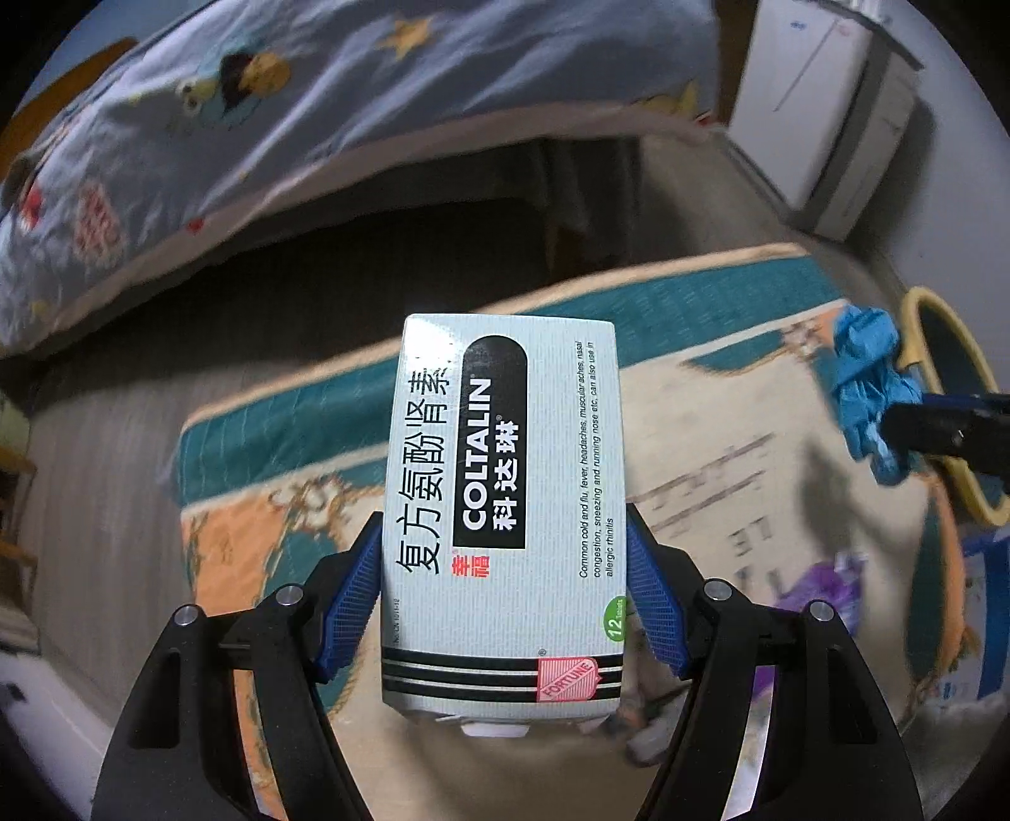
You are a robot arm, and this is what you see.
Looking through the camera, the COLTALIN box is about 10 cm away.
The span of the COLTALIN box from edge to edge is 7 cm.
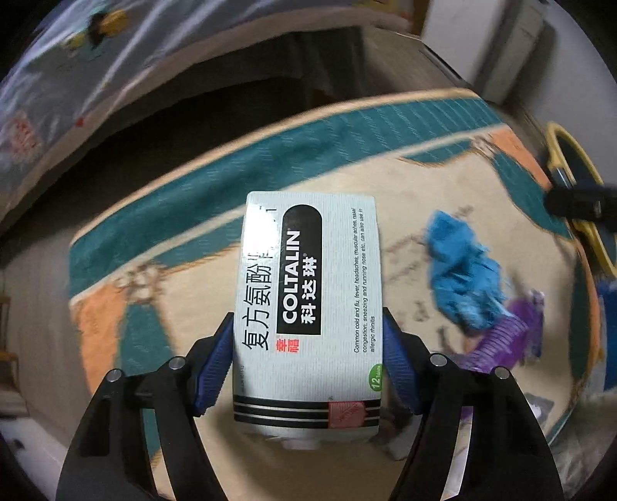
Looking through the camera, the COLTALIN box is about 10 cm away.
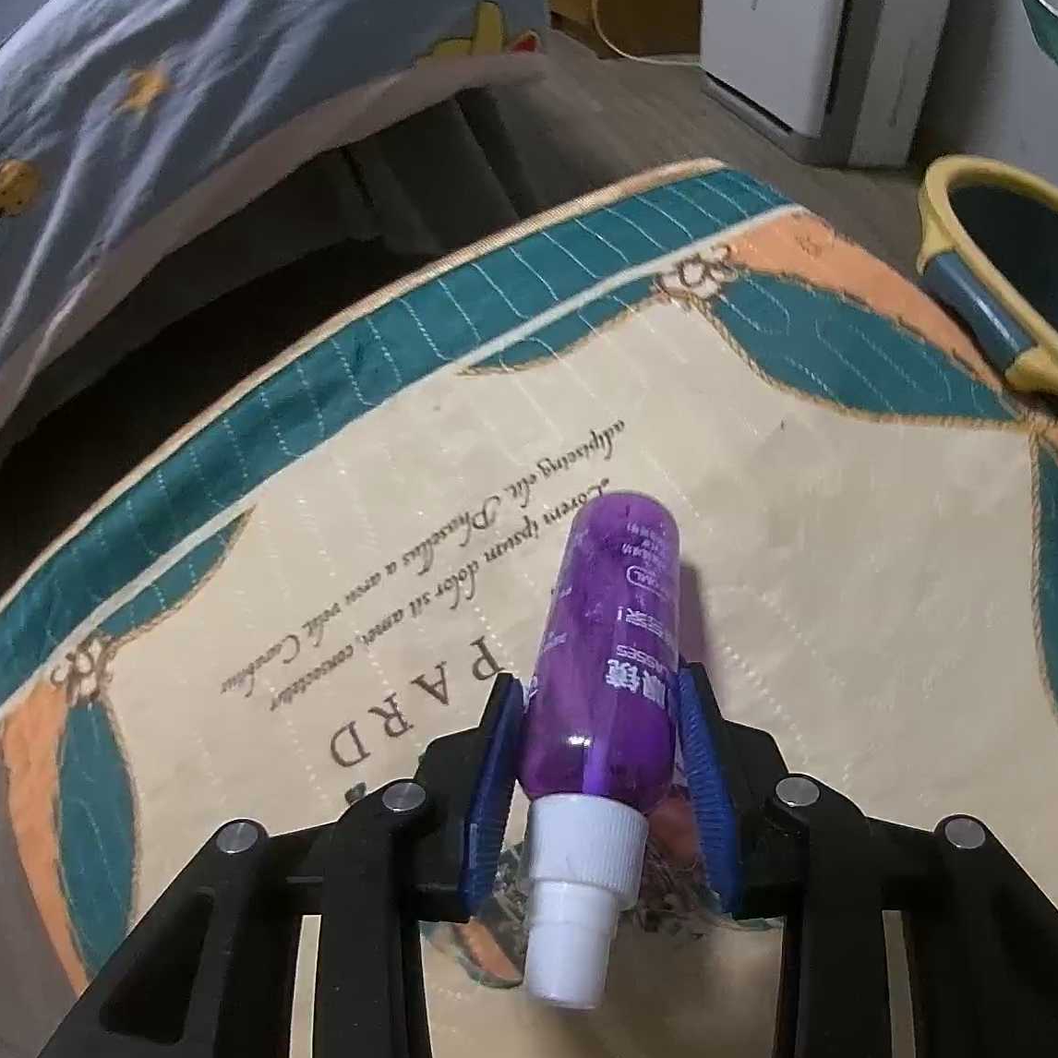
Looking through the camera, the white cap is about 9 cm away.
